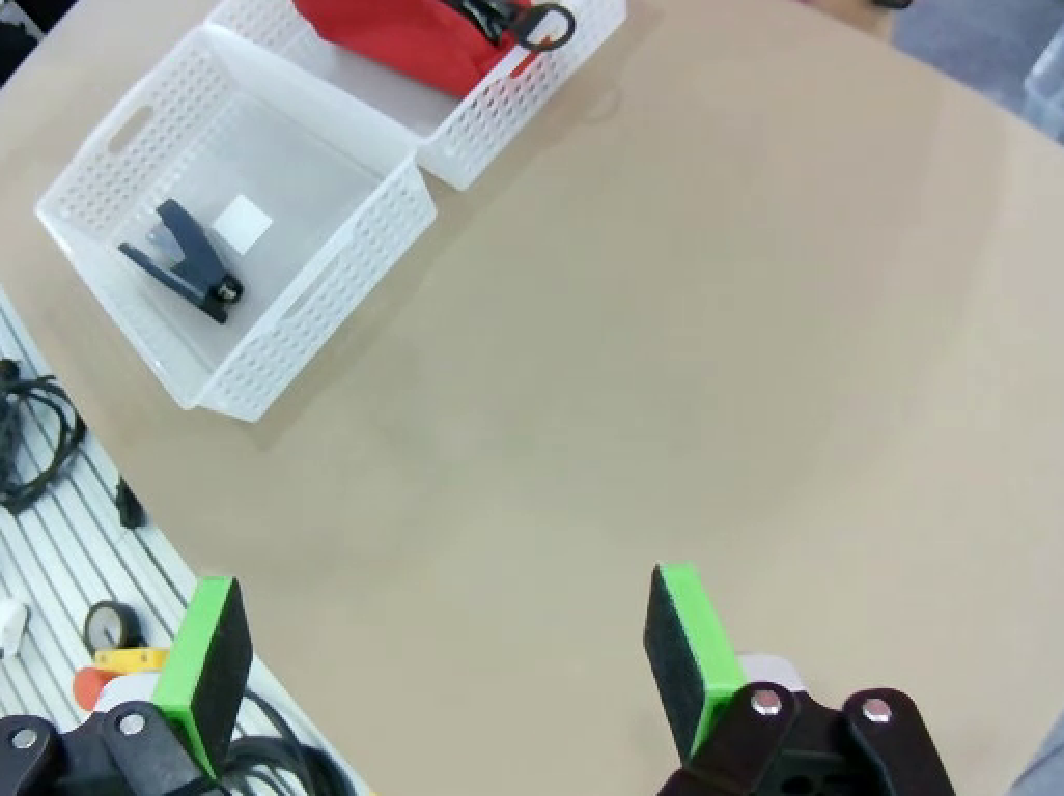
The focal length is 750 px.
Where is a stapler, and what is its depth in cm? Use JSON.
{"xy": [181, 266], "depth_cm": 54.1}
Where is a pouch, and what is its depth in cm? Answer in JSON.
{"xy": [409, 11], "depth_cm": 47.9}
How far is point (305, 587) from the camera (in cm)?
44.9
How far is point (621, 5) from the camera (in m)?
0.492
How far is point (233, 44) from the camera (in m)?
0.546
